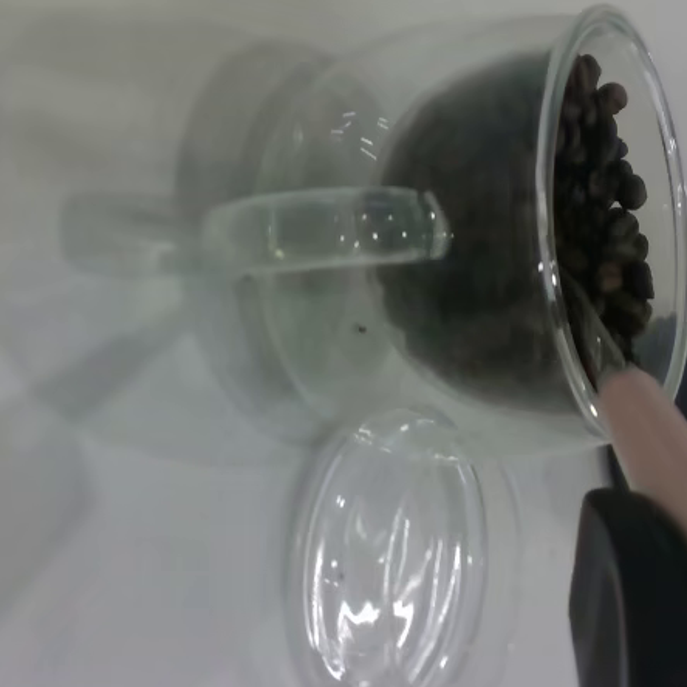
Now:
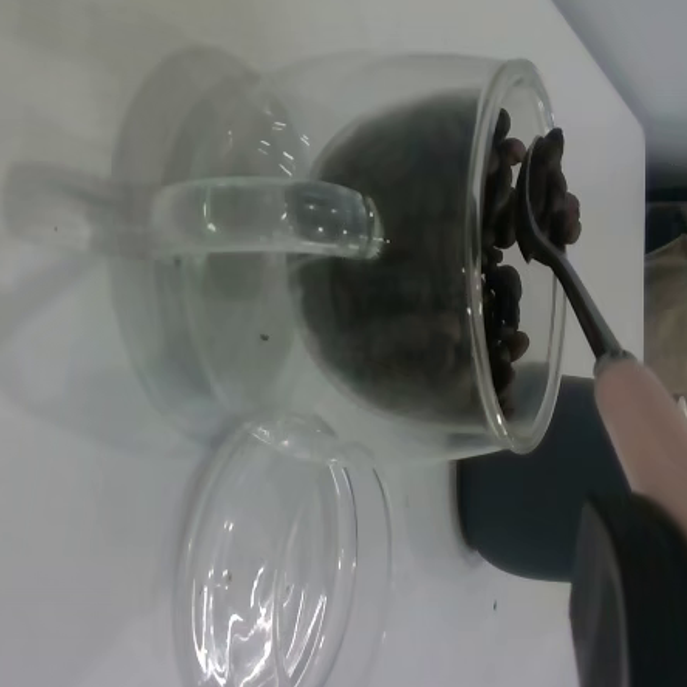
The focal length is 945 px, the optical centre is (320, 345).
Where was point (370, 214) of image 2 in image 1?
[429, 213]
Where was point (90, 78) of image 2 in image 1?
[142, 98]
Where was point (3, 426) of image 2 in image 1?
[87, 461]
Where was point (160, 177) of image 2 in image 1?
[228, 185]
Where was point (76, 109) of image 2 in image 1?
[130, 132]
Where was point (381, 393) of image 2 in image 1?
[471, 392]
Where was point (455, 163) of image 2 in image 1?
[522, 143]
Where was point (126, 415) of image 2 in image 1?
[215, 431]
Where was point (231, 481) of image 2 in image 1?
[336, 482]
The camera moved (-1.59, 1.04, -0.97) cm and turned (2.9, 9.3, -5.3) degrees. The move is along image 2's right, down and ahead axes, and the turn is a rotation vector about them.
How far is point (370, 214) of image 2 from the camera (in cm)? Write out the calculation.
Same point in image 1: (429, 213)
Lens distortion: small
Corrected for the turn = (429, 213) rotated by (-2.9, -9.3, 5.3) degrees = (284, 266)
Parallax in x = 284 − 370 = -86 px
Pixels from centre = 284 − 320 = -36 px
Depth = (focal length × move right − pixels from centre × move ahead) / parallax = (945 × (-1.59) − (-36) × (-0.97)) / (-86) = (-1502.55 − 34.92) / (-86) = -1537.47 / (-86) = 17.9 cm
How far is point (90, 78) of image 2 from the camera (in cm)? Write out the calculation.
Same point in image 1: (142, 98)
Lens distortion: small
Corrected for the turn = (142, 98) rotated by (-2.9, -9.3, 5.3) degrees = (3, 116)
Parallax in x = 3 − 90 = -87 px
Pixels from centre = 3 − 320 = -317 px
Depth = (focal length × move right − pixels from centre × move ahead) / parallax = (945 × (-1.59) − (-317) × (-0.97)) / (-87) = (-1502.55 − 307.49) / (-87) = -1810.04 / (-87) = 20.8 cm
